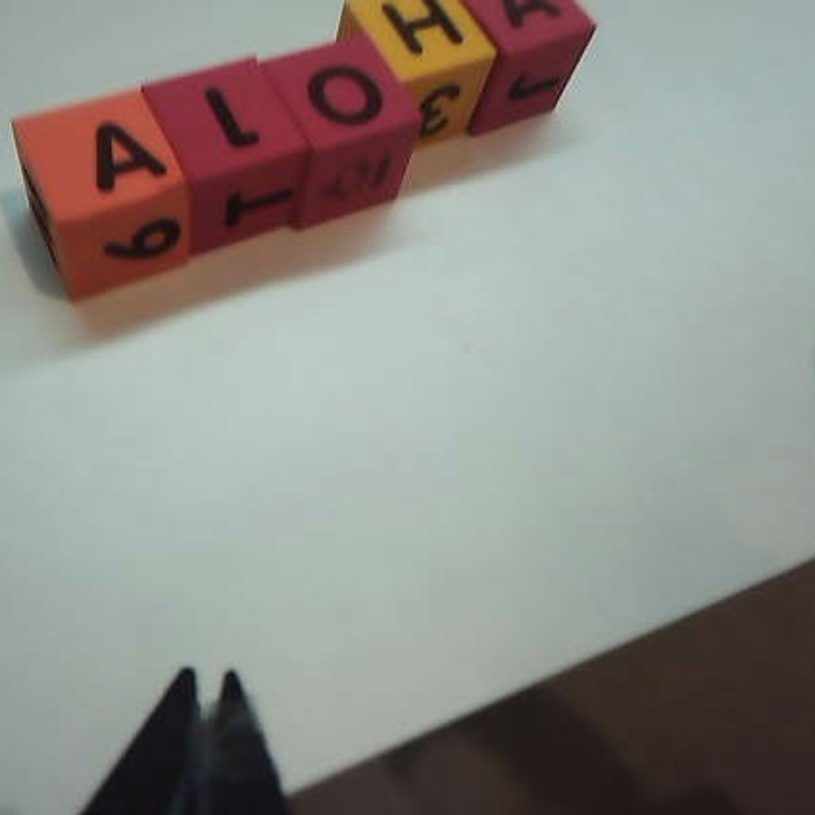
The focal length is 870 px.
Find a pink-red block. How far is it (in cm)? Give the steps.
Location: (358, 118)
Opposite edges: (320, 47), (366, 204)
Apparent span = √((366 − 320)² + (204 − 47)²) = 164 px
True span ≈ 6.9 cm
Distance = focal length × true span ÷ apparent span = 870 × 6.9 ÷ 164 = 36.6 cm
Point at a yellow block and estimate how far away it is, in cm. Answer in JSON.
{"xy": [435, 47], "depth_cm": 37.8}
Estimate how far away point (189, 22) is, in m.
0.436
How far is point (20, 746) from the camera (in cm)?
27.5
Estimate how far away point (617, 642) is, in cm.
31.2
